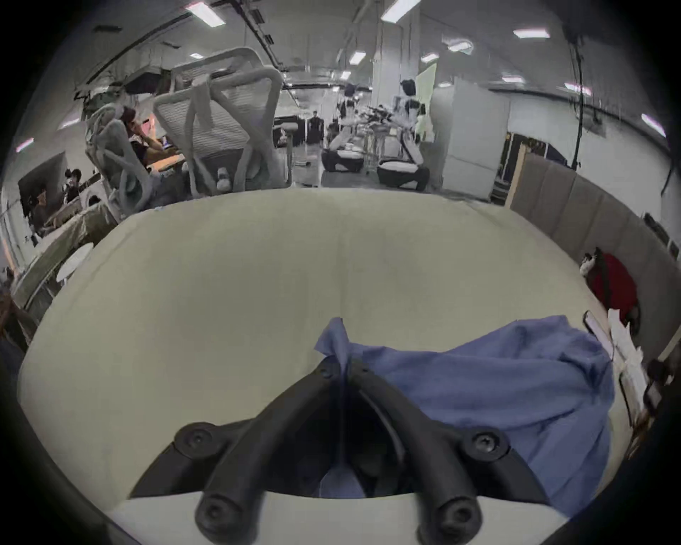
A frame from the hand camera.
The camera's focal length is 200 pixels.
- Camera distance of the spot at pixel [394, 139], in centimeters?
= 272.9
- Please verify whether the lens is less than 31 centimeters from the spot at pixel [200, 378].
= yes
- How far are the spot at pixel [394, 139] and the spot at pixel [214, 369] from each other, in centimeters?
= 355.2
